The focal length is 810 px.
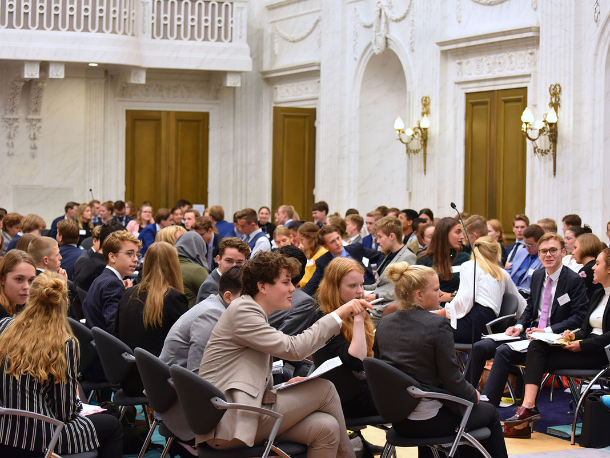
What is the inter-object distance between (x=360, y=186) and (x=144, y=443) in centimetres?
971

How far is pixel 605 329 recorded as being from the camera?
555cm

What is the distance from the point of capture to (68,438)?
145 inches

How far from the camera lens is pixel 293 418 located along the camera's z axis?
3.85 metres

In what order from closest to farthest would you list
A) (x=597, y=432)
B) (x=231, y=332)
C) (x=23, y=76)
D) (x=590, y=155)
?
(x=231, y=332)
(x=597, y=432)
(x=590, y=155)
(x=23, y=76)

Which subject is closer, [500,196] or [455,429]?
[455,429]

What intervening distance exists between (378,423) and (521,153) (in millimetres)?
7440

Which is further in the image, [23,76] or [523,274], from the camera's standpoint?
[23,76]

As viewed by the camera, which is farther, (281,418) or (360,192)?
(360,192)

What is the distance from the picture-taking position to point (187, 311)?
436 centimetres

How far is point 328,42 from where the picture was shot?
46.0 ft

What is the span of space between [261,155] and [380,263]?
848 cm

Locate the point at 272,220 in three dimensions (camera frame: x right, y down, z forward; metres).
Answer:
(-0.64, -0.16, 16.04)

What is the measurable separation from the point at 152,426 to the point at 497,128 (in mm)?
8121

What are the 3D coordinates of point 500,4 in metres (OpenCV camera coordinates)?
(2.66, -3.06, 11.04)

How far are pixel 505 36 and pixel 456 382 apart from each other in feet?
25.8

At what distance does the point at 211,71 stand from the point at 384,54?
12.2ft

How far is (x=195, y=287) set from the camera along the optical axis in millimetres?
6480

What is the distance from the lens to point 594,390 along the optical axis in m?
5.59

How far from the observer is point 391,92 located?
13593mm

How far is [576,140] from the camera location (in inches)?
394

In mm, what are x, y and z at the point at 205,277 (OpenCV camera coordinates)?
(-805, 395, 6567)

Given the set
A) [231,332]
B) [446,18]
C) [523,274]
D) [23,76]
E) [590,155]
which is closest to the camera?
[231,332]
